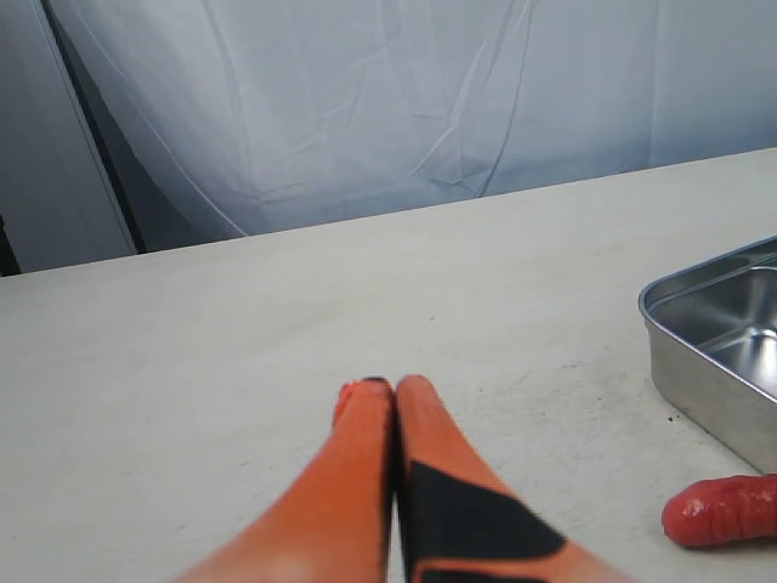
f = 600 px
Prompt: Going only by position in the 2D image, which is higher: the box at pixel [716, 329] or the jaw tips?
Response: the box at pixel [716, 329]

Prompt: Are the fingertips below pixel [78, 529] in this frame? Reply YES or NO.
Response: NO

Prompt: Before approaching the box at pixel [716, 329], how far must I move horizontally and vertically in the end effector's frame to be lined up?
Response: right 22.3 cm, down 11.4 cm

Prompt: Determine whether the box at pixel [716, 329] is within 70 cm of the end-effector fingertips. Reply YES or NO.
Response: YES

